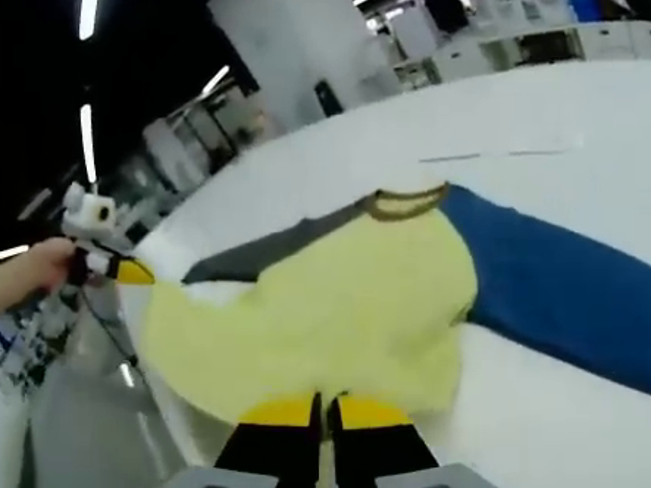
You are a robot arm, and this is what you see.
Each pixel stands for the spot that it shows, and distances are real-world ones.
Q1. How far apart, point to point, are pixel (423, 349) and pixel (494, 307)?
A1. About 70 mm

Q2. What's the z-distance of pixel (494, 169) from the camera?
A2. About 395 mm

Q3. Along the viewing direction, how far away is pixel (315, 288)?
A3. About 371 mm

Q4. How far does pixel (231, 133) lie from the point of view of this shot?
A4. About 5362 mm

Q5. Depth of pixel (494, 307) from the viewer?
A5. About 229 mm

